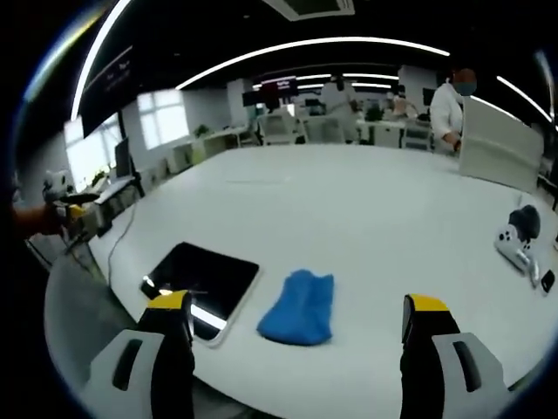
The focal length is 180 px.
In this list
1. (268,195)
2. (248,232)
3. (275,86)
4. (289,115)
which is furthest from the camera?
(275,86)

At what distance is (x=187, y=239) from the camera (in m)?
0.40

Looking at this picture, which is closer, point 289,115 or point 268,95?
point 289,115

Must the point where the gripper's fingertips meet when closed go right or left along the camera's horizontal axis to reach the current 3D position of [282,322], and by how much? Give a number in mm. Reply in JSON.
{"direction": "left", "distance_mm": 20}

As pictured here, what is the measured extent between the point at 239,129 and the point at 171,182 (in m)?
3.41

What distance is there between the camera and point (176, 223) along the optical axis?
18.59 inches

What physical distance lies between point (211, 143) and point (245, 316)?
14.404 ft

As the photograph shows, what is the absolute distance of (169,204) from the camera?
59.9 cm

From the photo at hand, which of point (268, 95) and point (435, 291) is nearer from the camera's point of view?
point (435, 291)

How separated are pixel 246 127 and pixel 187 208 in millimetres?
3988

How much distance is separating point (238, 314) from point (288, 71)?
6.60m

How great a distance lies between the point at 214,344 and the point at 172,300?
0.530 ft

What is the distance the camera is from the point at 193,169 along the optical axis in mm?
1014

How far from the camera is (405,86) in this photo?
11.175 ft

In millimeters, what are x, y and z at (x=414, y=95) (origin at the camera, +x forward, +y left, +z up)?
(3407, -3468, 3268)

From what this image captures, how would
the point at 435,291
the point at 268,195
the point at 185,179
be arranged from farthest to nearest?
the point at 185,179 → the point at 268,195 → the point at 435,291

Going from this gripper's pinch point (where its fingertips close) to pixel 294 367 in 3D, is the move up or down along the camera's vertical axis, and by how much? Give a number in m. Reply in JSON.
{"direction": "down", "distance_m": 0.122}

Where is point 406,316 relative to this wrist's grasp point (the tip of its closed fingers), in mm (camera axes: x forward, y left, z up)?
(-49, -57, -4)

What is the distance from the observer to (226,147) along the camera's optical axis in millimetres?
4228

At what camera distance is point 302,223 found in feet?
1.31

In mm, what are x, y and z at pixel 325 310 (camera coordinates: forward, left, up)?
(210, -47, -124)

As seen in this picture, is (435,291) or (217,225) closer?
(435,291)

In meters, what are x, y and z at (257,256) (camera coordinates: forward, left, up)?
(0.330, 0.058, -0.078)

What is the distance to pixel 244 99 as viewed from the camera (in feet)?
11.86

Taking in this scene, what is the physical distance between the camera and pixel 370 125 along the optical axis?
96.14 inches

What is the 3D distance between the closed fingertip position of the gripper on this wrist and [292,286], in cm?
12.9

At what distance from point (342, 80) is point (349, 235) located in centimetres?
238.2
